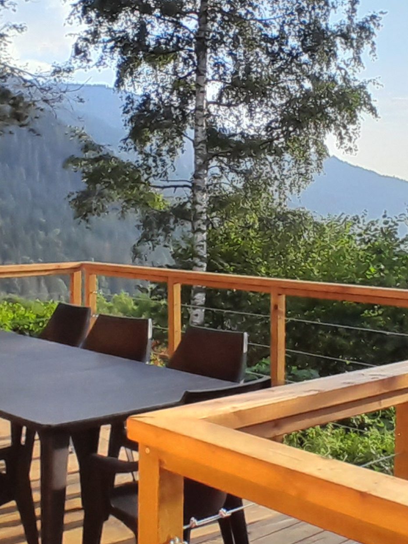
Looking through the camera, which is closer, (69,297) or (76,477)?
(76,477)

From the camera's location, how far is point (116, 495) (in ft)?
7.85

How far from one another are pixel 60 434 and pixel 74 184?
24.2ft

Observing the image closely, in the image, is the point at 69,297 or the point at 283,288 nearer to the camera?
the point at 283,288

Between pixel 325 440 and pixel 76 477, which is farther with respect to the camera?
pixel 325 440

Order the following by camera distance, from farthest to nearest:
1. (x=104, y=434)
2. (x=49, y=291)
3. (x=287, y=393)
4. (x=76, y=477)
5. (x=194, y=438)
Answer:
(x=49, y=291) > (x=104, y=434) > (x=76, y=477) > (x=287, y=393) > (x=194, y=438)

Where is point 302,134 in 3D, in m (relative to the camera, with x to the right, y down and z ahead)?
(1.15, -1.60, 8.57)

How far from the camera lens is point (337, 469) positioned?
3.12ft

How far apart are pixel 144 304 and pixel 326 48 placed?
3.73 metres

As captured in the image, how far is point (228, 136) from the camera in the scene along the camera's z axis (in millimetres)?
8651

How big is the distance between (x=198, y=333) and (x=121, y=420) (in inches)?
37.0

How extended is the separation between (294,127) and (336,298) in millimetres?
5089

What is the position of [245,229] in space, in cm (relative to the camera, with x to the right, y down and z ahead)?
(49, -51, 883)

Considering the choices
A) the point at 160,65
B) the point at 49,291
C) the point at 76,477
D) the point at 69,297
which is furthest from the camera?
the point at 49,291

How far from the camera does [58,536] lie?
2.30 metres

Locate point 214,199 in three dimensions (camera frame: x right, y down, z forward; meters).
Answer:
(0.12, -0.85, 8.69)

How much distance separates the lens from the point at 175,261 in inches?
347

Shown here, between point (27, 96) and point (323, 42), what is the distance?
3752mm

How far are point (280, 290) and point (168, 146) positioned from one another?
509 centimetres

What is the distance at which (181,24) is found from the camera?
8.58m

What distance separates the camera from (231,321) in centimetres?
823

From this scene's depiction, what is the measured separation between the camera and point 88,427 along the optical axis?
91.9 inches

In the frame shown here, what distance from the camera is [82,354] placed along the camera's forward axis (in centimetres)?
341
